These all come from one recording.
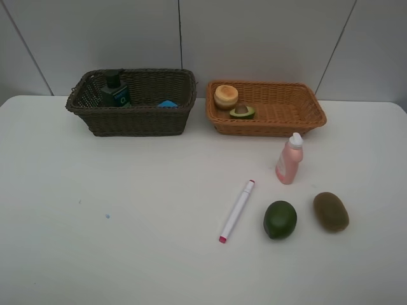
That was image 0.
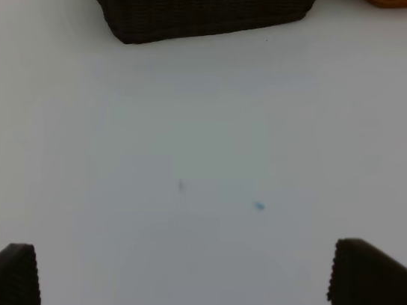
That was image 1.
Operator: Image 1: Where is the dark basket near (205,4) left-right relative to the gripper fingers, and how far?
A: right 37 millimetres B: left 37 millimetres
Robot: A
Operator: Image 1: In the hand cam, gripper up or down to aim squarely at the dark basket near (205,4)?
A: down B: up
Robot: B
